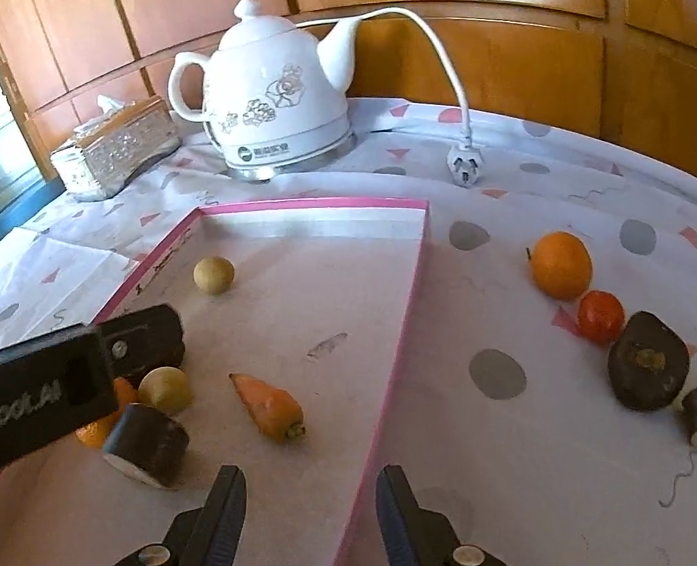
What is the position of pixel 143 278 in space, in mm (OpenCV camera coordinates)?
(-142, -7, 268)

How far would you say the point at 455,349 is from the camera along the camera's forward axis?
0.679 ft

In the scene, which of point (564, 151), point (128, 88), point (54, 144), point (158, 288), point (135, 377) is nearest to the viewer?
point (135, 377)

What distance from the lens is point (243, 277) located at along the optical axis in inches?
10.97

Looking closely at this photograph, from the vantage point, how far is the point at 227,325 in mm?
242

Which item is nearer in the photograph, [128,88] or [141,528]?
[141,528]

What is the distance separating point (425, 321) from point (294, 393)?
81mm

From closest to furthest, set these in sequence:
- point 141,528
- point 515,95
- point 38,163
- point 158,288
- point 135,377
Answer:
point 141,528 → point 135,377 → point 158,288 → point 515,95 → point 38,163

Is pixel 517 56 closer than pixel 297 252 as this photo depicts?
No

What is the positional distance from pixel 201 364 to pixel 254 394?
0.06 metres

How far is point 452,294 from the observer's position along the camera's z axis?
0.24 m

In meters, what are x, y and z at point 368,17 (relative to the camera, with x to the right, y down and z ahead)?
(0.031, -0.319, 0.423)

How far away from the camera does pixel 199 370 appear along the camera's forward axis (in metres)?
0.22

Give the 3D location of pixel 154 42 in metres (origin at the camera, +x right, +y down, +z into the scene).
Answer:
(-0.325, -0.456, 0.606)

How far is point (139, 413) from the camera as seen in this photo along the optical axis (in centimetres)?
15.6

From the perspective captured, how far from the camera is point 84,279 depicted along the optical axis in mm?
335

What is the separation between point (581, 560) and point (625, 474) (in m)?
0.05

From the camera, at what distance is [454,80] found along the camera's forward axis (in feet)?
1.05

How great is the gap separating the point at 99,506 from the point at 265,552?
0.299 ft

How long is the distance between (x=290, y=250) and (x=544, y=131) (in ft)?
0.94

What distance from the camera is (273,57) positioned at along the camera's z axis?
35.6 centimetres

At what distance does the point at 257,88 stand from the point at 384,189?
16.0 cm

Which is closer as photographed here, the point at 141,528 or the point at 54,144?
the point at 141,528
